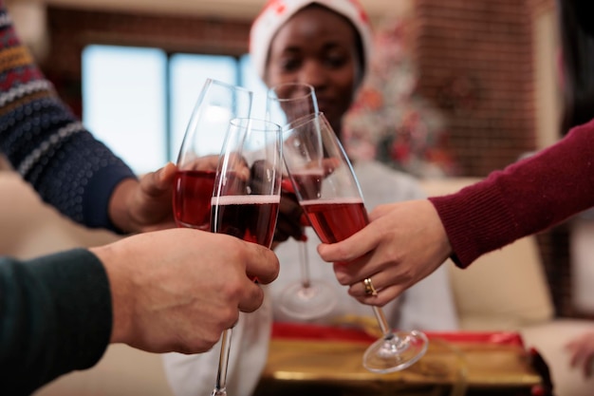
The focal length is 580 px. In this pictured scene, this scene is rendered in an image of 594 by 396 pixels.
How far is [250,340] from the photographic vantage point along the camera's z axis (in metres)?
0.92

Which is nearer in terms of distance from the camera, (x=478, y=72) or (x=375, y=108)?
(x=375, y=108)

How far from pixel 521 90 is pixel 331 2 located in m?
3.72

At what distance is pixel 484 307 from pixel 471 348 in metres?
0.96

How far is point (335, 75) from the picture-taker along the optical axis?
1459mm

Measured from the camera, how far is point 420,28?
4512 mm

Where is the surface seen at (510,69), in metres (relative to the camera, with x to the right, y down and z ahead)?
(1.73, -1.03, 4.70)

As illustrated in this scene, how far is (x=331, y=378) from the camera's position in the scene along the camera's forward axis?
0.90m

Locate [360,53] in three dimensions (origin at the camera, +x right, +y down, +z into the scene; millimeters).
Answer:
(174, -398, 1608)

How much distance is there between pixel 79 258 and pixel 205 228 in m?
0.22

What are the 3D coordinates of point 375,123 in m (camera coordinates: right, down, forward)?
(0.48, -0.45, 3.54)

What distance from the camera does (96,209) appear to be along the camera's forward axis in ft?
3.39

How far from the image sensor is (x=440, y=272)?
4.76 ft

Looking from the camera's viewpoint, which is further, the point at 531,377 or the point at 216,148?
the point at 531,377

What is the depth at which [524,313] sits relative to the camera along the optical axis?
1922mm

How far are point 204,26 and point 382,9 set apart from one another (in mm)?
1717

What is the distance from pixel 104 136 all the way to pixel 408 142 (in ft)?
9.20

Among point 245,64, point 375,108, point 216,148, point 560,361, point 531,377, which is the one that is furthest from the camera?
point 245,64

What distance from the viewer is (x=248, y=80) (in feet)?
18.4

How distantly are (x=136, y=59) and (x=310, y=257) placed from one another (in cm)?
498

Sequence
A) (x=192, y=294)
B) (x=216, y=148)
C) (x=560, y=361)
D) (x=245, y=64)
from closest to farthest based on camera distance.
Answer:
(x=192, y=294), (x=216, y=148), (x=560, y=361), (x=245, y=64)

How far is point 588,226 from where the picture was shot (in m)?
3.54

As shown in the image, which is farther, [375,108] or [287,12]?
[375,108]
